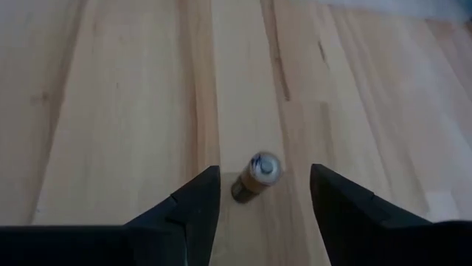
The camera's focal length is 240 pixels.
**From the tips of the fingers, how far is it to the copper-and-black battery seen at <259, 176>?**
~15mm

